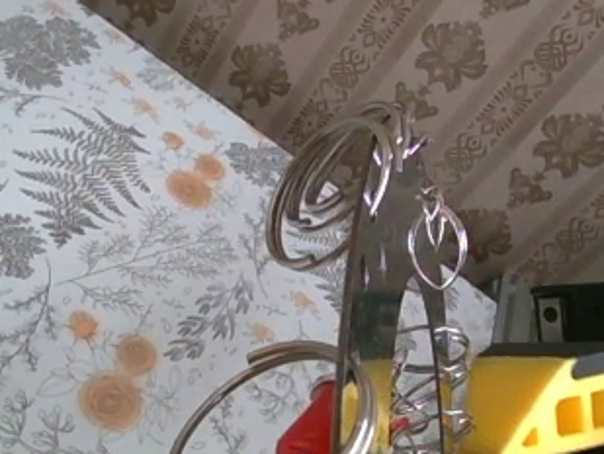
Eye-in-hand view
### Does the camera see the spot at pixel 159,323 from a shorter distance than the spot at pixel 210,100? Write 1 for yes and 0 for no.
1

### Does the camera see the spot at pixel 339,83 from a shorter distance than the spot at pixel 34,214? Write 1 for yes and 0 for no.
0

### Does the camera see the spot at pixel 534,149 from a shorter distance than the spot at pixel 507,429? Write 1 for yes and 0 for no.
0

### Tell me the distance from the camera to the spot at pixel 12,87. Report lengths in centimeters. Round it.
61 centimetres.

